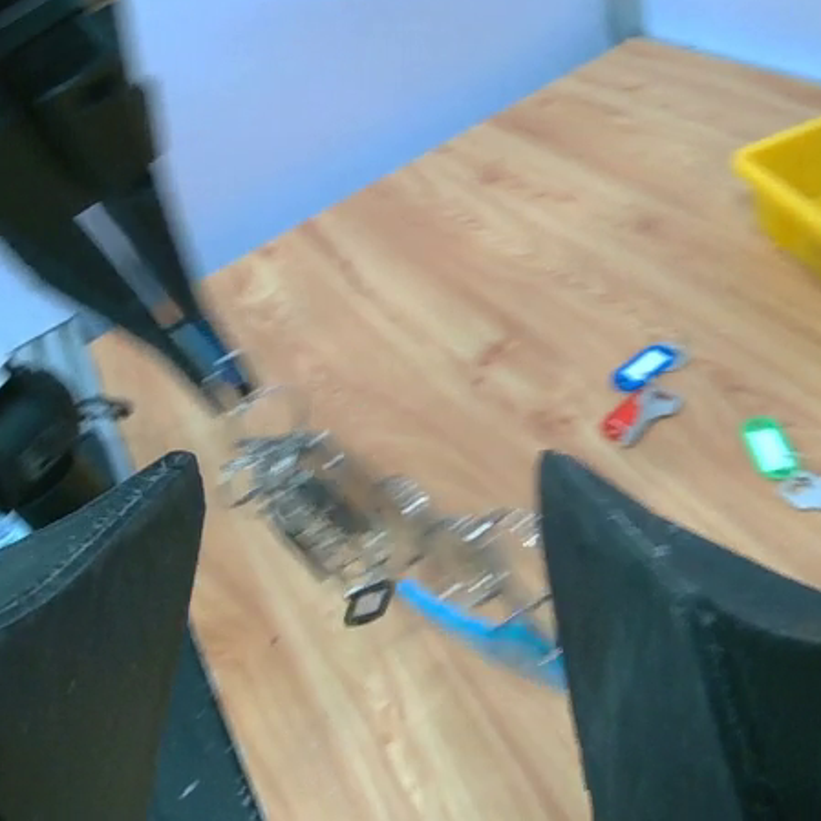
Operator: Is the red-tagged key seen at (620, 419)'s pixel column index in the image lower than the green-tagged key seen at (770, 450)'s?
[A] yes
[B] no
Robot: [A]
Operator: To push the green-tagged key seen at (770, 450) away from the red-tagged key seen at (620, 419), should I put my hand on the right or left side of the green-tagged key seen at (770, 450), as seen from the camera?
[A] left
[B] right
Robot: [A]
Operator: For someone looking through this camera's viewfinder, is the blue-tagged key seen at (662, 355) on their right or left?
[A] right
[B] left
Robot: [A]
